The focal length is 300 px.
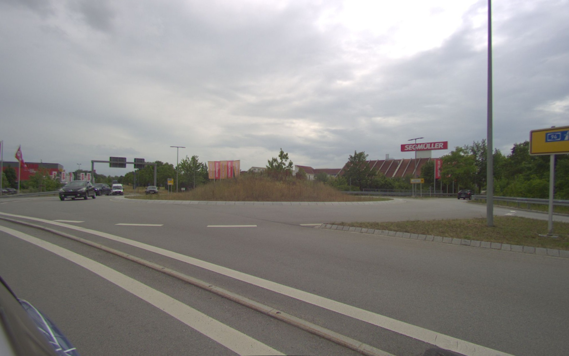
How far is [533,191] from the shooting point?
91.8 feet

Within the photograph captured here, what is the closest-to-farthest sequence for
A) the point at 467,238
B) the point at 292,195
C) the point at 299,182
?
the point at 467,238
the point at 292,195
the point at 299,182

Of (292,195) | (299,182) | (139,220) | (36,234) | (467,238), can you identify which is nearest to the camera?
(467,238)

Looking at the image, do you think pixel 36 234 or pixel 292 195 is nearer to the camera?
pixel 36 234

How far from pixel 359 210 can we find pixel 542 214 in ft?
36.9

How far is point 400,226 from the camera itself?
8.96 m

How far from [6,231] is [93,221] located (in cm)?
231

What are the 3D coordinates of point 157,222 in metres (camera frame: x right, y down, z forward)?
(-4.25, 1.52, 10.27)

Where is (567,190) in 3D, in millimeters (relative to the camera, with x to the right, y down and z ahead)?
(22682, 1053, 23335)

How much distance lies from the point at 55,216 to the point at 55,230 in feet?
12.9

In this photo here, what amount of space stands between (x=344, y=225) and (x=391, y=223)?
6.51 feet

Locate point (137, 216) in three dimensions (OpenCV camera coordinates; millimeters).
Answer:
(-5639, 1518, 11659)

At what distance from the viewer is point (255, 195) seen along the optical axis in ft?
69.7

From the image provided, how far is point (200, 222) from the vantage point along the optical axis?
1016 centimetres

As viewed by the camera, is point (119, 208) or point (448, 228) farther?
point (119, 208)

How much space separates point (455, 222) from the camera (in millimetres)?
10217

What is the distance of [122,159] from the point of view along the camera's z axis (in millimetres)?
61450

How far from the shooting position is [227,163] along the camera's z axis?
6704 cm

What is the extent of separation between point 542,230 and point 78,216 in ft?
53.4

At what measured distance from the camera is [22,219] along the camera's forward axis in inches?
430

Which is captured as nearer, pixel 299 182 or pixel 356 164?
pixel 299 182

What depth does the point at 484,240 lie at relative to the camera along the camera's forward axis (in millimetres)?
6724

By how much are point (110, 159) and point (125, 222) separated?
191 feet
